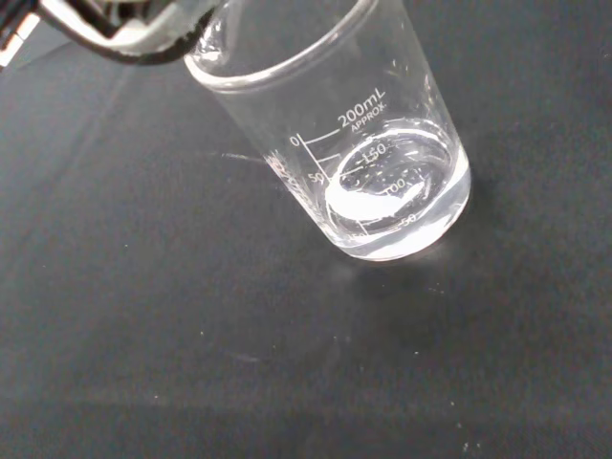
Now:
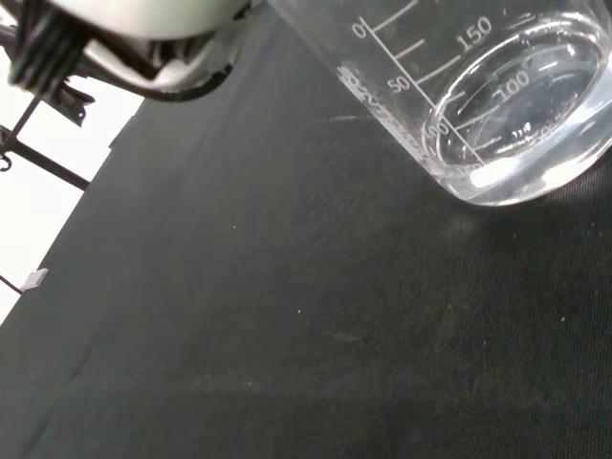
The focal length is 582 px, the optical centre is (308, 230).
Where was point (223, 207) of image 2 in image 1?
[110, 223]
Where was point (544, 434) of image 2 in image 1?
[403, 436]
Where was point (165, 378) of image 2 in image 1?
[61, 389]
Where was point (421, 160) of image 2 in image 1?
[318, 222]
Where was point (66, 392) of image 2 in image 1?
out of view
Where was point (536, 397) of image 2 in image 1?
[398, 409]
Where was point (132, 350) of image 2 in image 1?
[16, 360]
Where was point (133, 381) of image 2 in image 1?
[22, 390]
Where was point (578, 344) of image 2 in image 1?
[426, 372]
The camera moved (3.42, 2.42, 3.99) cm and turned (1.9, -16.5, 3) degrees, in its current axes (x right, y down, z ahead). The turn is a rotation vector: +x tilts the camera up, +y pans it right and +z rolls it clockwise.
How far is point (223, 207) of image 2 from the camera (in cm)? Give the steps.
In image 1: (110, 223)
Lens distortion: small
Corrected for the turn = (110, 223) rotated by (-1.9, 16.5, -3) degrees = (285, 248)
Disparity in x = 285 - 223 = 62 px
Pixels from centre = 285 - 308 = -23 px
Depth = (focal length * move right - pixels from centre * move ahead) / disparity = (582 * 3.42 - (-23) * 3.99) / 62 = (1990.44 - (-91.77)) / 62 = 2082.21 / 62 = 33.6 cm
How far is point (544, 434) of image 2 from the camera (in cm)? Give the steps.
In image 1: (403, 436)
Lens distortion: small
Corrected for the turn = (403, 436) rotated by (-1.9, 16.5, -3) degrees = (605, 469)
Disparity in x = 605 - 544 = 61 px
Pixels from centre = 605 - 308 = 297 px
Depth = (focal length * move right - pixels from centre * move ahead) / disparity = (582 * 3.42 - 297 * 3.99) / 61 = (1990.44 - 1185.03) / 61 = 805.41 / 61 = 13.2 cm
